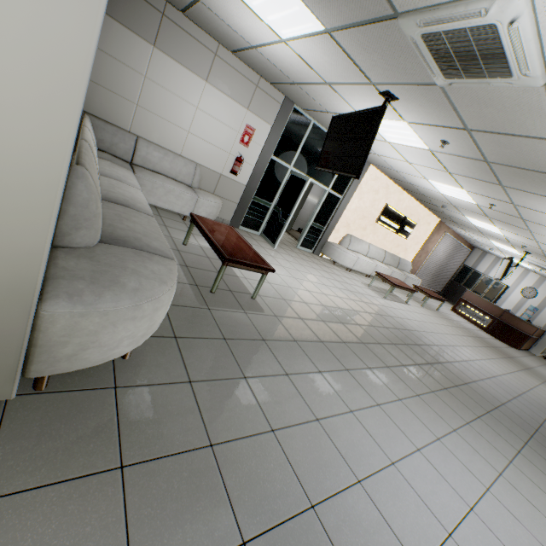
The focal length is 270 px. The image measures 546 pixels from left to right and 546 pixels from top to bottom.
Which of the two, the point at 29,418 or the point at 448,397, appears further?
the point at 448,397

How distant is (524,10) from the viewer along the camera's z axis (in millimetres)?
1827

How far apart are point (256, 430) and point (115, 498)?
92 cm

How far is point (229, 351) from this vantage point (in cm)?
257

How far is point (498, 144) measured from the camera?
3660 mm

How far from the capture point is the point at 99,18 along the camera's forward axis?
0.90m

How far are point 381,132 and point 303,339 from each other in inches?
176

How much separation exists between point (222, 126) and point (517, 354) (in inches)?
510

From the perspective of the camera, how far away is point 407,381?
12.4ft

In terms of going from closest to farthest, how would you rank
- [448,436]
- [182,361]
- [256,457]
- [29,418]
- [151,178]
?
1. [29,418]
2. [256,457]
3. [182,361]
4. [448,436]
5. [151,178]

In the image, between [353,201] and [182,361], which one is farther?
[353,201]

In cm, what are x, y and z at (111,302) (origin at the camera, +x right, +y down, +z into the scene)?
(-89, 16, 150)

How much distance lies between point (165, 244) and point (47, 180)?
1.53 meters

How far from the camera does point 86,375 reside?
172 centimetres

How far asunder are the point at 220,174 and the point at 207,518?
6.28 metres

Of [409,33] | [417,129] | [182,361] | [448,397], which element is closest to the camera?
[182,361]

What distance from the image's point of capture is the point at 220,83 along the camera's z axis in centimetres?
553

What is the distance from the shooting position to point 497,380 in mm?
5930

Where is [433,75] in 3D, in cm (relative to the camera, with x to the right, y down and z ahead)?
(170, -208, 288)

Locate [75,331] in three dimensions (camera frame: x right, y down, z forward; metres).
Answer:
(-1.02, 0.30, 1.40)

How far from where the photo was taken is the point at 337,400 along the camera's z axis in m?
2.68

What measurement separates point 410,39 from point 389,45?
1.22 ft

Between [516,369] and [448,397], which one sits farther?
[516,369]
